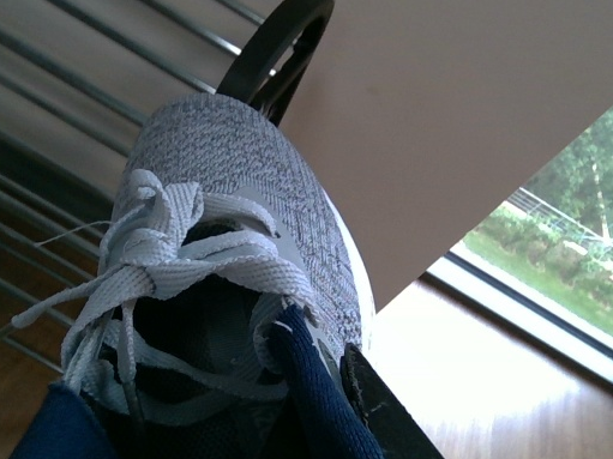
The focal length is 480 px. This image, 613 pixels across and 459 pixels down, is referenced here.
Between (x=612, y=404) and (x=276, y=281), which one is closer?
(x=276, y=281)

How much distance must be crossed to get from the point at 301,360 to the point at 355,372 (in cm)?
1.3

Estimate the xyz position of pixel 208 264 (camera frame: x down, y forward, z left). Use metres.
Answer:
(0.007, 0.092, 0.019)

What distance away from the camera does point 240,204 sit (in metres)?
0.120

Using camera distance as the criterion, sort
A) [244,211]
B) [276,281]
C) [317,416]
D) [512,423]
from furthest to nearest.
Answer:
[512,423]
[244,211]
[276,281]
[317,416]

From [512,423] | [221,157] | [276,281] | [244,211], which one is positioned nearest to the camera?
[276,281]

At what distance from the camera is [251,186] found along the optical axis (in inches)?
5.60

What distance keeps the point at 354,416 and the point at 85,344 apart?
0.056 m

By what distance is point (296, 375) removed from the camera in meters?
0.073

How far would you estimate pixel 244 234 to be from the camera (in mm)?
104

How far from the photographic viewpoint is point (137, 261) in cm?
9.0

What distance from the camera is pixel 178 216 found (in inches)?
3.99

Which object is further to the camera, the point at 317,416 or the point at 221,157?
the point at 221,157

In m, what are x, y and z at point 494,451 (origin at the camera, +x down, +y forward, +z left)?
(0.386, 0.814, -0.328)

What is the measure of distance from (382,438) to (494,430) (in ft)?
2.950

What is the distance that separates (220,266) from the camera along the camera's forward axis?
0.092m

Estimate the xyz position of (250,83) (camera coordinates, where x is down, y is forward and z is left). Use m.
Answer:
(-0.064, 0.212, 0.025)

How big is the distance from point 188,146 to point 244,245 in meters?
0.065

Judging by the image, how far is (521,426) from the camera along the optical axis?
0.864m

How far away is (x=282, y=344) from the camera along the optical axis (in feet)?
0.254

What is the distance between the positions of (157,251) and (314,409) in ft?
0.147

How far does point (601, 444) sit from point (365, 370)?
3.517 ft

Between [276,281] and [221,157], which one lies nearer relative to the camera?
[276,281]
